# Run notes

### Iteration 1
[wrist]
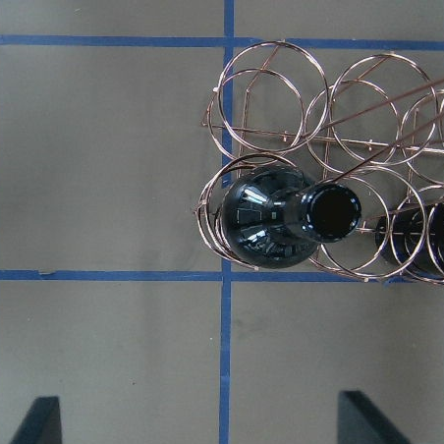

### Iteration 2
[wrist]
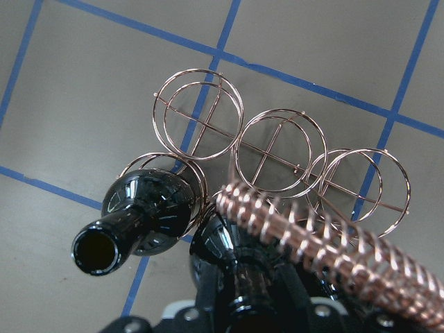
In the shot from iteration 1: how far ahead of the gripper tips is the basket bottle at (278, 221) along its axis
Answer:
approximately 0.109 m
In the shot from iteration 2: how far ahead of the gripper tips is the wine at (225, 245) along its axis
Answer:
approximately 0.037 m
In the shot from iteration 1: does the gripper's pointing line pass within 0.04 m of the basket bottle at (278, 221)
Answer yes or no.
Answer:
no
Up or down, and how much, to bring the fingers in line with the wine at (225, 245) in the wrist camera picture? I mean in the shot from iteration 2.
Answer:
0.007 m up
